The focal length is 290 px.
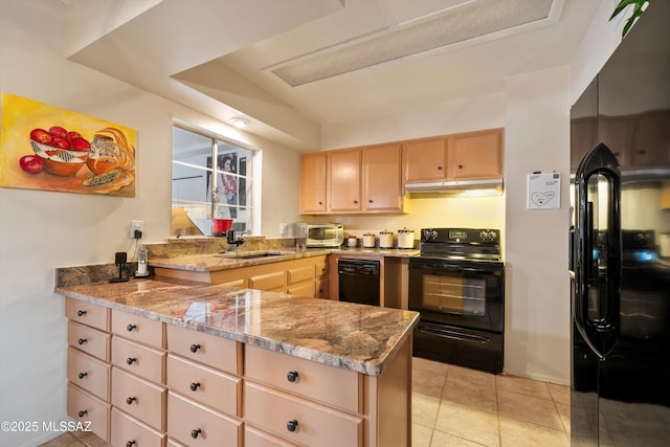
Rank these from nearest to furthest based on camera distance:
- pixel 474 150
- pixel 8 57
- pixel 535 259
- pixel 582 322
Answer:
1. pixel 582 322
2. pixel 8 57
3. pixel 535 259
4. pixel 474 150

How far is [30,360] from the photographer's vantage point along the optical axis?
1.61m

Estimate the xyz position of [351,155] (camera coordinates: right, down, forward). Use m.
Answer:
(0.21, -0.86, 3.64)

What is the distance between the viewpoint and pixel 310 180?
153 inches

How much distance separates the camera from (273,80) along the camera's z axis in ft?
8.64

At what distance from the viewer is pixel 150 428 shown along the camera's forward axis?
4.21 feet

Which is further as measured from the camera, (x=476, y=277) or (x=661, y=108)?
(x=476, y=277)

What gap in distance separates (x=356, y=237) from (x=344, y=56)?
2.24 meters

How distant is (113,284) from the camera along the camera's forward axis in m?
1.81

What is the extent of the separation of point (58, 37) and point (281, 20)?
4.67ft

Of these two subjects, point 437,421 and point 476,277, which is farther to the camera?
point 476,277

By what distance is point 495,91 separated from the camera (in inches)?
112

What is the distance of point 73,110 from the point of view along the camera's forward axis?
178 cm

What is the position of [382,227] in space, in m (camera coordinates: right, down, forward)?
(0.62, 0.05, 3.77)

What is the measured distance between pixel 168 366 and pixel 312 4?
175cm

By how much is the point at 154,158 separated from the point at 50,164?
0.64 meters

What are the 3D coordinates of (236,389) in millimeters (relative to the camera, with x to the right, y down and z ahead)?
(-344, 579, 1000)

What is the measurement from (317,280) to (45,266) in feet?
6.89

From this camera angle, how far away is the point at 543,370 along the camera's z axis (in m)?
2.36

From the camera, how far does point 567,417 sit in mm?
1873

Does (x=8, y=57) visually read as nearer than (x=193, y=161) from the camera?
Yes

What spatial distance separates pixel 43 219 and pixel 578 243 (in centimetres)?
261

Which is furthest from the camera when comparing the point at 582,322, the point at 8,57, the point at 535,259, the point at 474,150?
the point at 474,150
